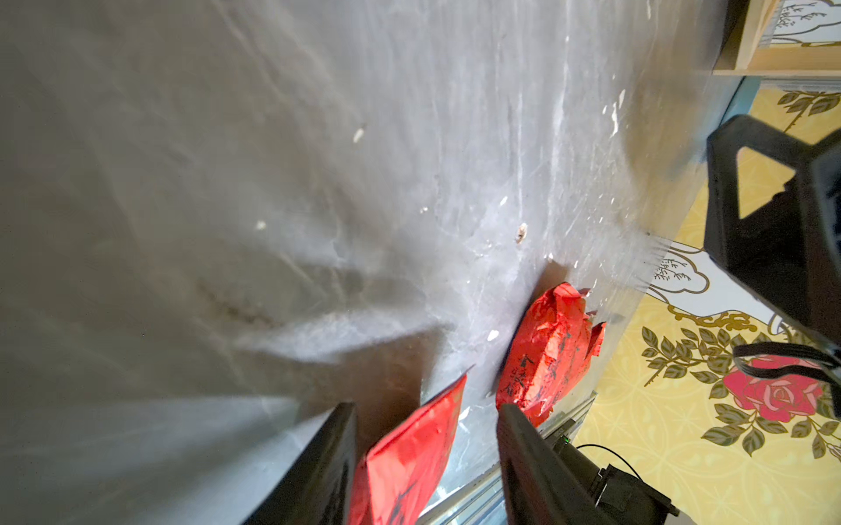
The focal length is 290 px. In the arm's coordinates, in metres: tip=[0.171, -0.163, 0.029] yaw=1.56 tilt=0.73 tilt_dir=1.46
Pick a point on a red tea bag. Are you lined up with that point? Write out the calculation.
Red tea bag: at (556, 345)
Going straight down, the gripper lands at: (377, 368)
Offset right in the image ≈ 0.111 m
Offset up in the image ≈ -0.047 m, ignoring height (the point only appears above the landing spot because of the viewpoint)
Image right, in the arm's axes = (cos(yaw), sin(yaw)) = (cos(1.56), sin(1.56)) = (0.011, 1.000)
Image up, in the arm's axes = (-sin(yaw), cos(yaw)) = (-1.000, 0.011)
Move = offset right × image right + offset up × image up = 0.111 × (0.011, 1.000) + (-0.047) × (-1.000, 0.011) = (0.048, 0.110) m
Goal = tip + move = (0.171, -0.163) + (0.048, 0.110) = (0.219, -0.053) m
Length of the move = √(0.048² + 0.110²) = 0.120 m
Lined up (within 0.02 m)? 0.120 ≥ 0.02, so no
